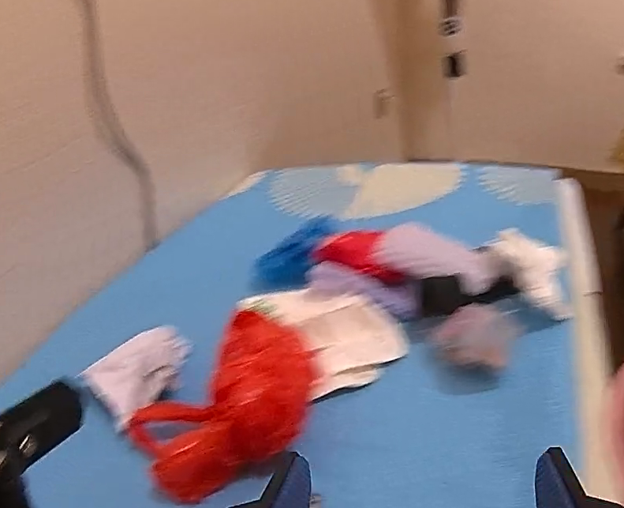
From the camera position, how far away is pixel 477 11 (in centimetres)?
138.9

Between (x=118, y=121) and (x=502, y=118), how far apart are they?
1355mm

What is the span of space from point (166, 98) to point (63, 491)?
0.47m

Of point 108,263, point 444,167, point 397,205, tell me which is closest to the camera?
point 108,263

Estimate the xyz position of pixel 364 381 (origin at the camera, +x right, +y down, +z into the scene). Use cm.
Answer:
(3.3, 8.1, 29.8)

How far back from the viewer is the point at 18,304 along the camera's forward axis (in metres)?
0.40

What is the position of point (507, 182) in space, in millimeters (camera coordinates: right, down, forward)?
(240, -97, 572)

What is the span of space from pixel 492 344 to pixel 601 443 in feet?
0.28

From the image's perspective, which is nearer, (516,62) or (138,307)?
(138,307)

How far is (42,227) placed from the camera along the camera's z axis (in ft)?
1.40

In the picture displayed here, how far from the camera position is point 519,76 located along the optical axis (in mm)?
1436

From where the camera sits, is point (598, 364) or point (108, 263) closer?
point (598, 364)

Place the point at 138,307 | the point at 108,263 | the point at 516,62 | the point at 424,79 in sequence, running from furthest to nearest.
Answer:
the point at 424,79
the point at 516,62
the point at 108,263
the point at 138,307

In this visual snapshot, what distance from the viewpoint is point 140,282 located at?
492 mm

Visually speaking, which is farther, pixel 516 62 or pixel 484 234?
pixel 516 62

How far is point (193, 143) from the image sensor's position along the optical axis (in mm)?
644

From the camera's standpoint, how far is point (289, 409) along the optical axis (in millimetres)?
235

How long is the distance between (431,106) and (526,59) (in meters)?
0.37

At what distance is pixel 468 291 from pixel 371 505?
0.589ft

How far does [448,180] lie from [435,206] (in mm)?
81

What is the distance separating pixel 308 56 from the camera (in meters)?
0.95

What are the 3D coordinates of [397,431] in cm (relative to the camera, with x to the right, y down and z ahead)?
(4.6, 9.9, 25.5)

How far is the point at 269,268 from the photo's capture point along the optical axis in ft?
1.40
